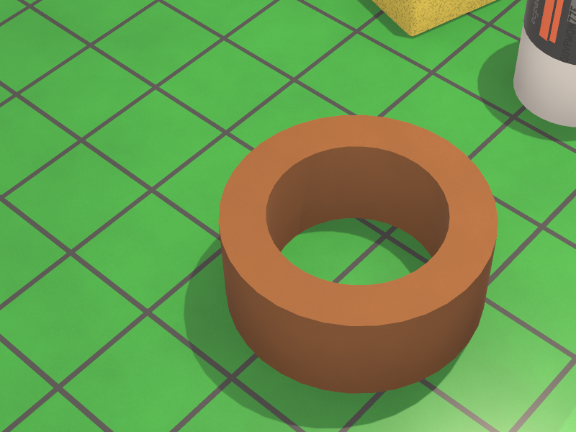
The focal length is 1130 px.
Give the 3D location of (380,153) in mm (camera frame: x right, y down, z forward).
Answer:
(40, -27, 494)

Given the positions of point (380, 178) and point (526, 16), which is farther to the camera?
point (526, 16)

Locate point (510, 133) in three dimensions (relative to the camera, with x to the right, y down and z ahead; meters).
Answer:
(0.111, -0.041, 0.564)

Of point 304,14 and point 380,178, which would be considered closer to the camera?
point 380,178

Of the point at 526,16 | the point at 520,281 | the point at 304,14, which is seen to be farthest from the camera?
the point at 304,14

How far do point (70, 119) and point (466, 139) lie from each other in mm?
200

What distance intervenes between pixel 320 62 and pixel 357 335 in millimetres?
209

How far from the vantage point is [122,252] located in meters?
0.52

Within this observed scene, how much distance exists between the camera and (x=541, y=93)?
0.56 m

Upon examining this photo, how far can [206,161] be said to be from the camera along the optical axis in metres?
0.56

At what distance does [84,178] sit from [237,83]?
9.8 centimetres

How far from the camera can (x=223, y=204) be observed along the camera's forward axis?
1.552ft

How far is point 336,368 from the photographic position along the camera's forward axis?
45.5 cm

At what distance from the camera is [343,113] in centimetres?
57.6

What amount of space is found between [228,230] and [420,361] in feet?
0.31

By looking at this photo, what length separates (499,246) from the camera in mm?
517

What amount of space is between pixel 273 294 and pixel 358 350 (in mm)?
40

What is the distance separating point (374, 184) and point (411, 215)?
0.02 m

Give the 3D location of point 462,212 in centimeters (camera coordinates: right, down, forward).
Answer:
(7.2, -0.1, 46.7)

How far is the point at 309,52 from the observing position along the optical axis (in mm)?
607

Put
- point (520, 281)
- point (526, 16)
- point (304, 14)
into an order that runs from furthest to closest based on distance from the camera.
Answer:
point (304, 14)
point (526, 16)
point (520, 281)

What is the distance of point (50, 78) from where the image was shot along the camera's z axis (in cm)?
59.8

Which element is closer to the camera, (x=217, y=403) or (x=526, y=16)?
(x=217, y=403)
